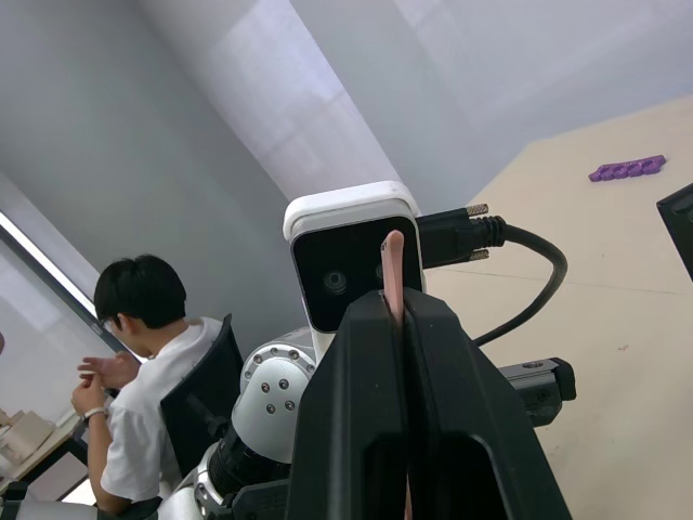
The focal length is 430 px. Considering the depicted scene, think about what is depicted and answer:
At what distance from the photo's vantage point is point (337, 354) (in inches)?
2.78

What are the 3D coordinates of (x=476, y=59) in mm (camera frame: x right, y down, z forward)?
(309, -469, 993)

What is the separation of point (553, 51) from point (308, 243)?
0.92 meters

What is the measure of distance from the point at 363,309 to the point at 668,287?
363 mm

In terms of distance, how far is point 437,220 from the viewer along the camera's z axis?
0.15 m

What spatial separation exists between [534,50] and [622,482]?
2.849 feet

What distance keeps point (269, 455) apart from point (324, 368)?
0.18 meters

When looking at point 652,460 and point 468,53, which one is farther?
point 468,53

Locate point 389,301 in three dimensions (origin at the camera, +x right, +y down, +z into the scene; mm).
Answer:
(9, 9, 85)

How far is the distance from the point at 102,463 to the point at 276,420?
3.631 ft

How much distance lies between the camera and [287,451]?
22.5 centimetres

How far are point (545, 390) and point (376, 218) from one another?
78mm

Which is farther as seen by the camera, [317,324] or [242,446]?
[242,446]

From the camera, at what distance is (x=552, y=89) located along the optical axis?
2.924 feet

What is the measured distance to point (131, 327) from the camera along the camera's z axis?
1.19 meters

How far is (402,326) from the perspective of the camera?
8.1 centimetres

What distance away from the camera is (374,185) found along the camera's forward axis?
0.14 metres

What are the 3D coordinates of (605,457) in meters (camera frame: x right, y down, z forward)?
(0.163, 0.125, 0.265)

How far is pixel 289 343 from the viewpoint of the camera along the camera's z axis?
226mm

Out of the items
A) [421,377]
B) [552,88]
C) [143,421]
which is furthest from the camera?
[143,421]

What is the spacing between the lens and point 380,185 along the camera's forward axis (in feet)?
0.46

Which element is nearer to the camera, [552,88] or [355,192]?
[355,192]

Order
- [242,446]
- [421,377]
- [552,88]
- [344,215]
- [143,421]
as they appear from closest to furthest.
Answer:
1. [421,377]
2. [344,215]
3. [242,446]
4. [552,88]
5. [143,421]
